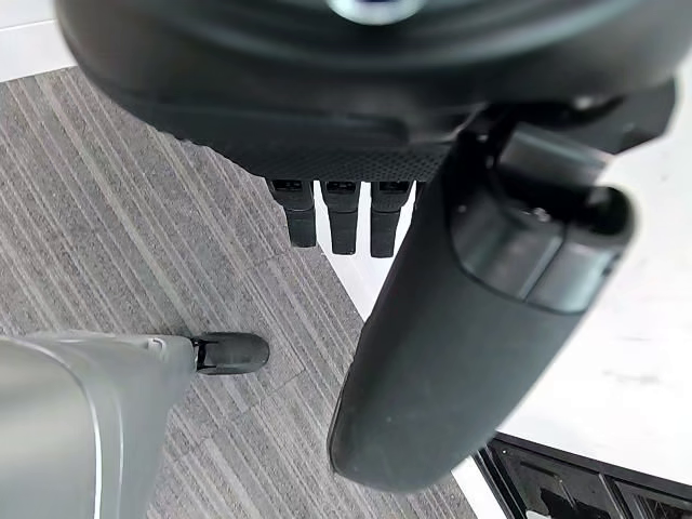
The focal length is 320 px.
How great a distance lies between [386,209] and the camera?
14.3 cm

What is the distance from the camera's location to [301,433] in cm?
57.2

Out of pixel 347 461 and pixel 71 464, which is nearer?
pixel 347 461

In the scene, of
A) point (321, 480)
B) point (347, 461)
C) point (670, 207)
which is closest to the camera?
point (347, 461)

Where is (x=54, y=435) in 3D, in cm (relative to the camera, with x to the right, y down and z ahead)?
(-13.9, 7.2, 14.2)

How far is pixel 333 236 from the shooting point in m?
0.18

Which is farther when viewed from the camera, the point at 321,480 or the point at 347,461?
the point at 321,480

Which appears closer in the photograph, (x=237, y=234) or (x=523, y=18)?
(x=523, y=18)

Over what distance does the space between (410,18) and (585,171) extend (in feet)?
0.10

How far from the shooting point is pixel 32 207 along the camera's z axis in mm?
484

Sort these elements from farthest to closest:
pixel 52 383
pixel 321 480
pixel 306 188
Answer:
1. pixel 321 480
2. pixel 52 383
3. pixel 306 188

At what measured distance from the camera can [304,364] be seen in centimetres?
59.1

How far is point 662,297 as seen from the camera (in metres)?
0.22

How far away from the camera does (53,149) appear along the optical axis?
505 mm

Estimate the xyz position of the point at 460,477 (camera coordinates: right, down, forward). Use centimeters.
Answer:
(19.7, 40.8, 65.0)

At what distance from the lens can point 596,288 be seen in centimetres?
4.4

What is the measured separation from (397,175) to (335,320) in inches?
21.78

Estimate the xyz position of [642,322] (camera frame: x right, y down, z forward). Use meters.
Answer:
(0.209, 0.036, 0.241)

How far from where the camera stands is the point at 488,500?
0.60 meters

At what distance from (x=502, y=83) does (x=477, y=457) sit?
2.132 ft

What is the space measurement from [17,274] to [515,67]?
677 mm

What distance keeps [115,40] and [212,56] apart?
1.3 cm

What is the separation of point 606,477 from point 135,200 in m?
0.75
